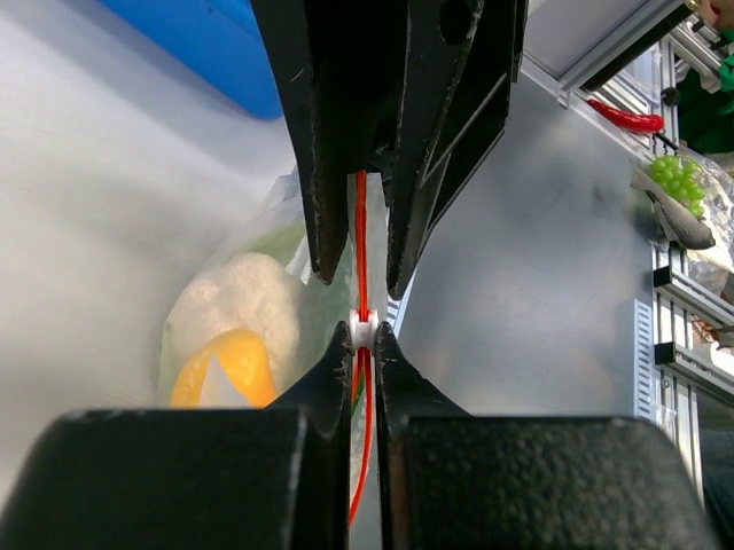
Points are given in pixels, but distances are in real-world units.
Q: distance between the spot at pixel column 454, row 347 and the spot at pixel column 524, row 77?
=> approximately 0.461 m
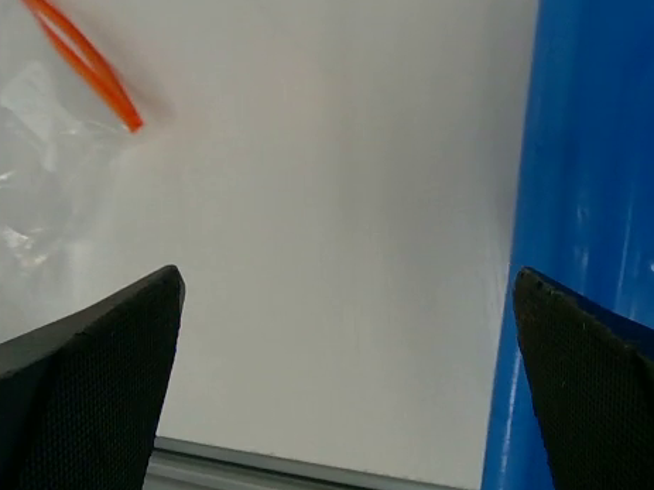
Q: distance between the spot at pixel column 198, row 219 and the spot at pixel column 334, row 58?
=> approximately 0.166 m
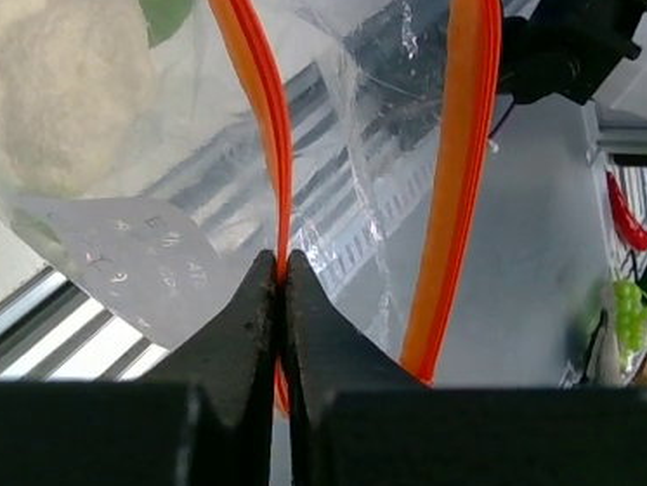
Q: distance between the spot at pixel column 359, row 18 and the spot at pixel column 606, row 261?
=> approximately 0.599 m
